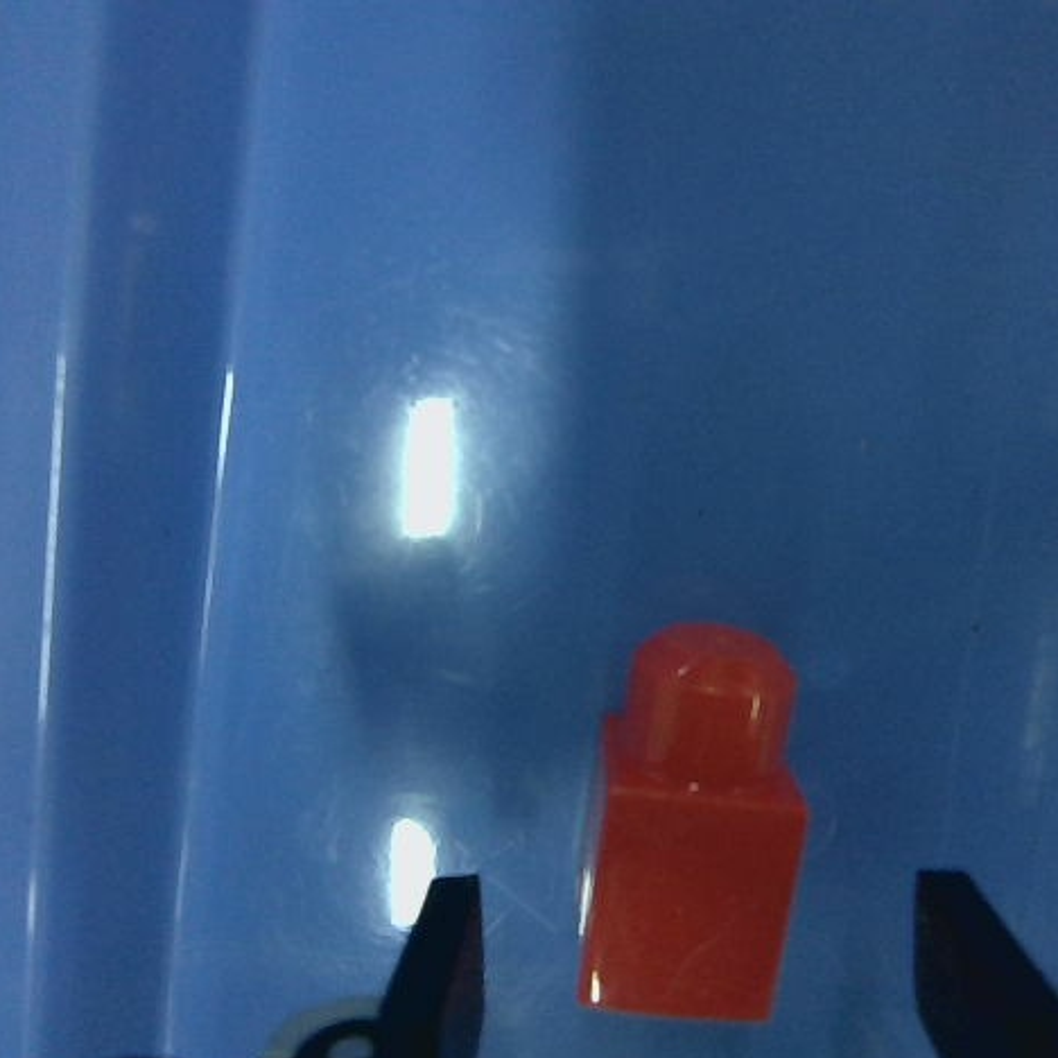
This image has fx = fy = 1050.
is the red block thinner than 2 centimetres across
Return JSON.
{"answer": false}
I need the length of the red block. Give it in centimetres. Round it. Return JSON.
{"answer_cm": 6}
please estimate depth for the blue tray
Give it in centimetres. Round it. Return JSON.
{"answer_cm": 18}
